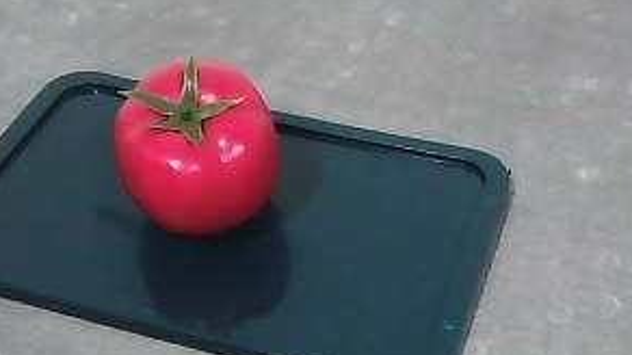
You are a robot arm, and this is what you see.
Query: How much jaw opening does the tomato seen at <198, 146> require? Answer in cm. No need to be exact.
Result: 7 centimeters
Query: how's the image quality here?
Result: it's a bit soft and low-res, but the main objects are easy to make out.
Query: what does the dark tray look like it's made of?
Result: it looks like smooth, slightly shiny plastic.
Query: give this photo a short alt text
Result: shiny red tomato on a dark tray
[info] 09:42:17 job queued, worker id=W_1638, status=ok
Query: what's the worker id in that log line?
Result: W_1638
